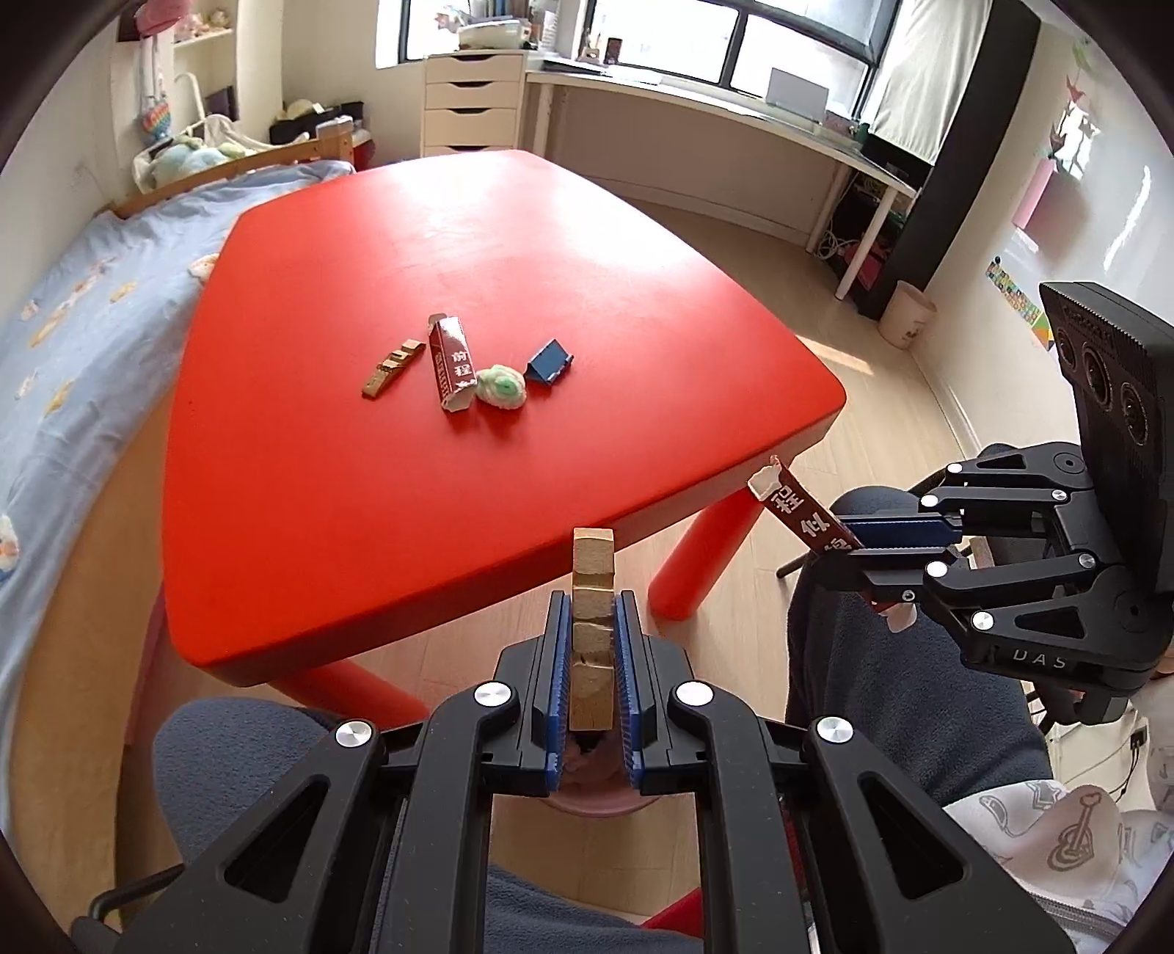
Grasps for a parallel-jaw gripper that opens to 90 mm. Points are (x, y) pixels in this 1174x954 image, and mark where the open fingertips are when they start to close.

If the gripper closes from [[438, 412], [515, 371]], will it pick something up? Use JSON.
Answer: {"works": true}

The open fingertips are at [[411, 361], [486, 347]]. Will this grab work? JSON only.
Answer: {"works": true}

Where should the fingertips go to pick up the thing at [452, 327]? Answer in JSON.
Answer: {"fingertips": [[463, 412], [464, 324]]}

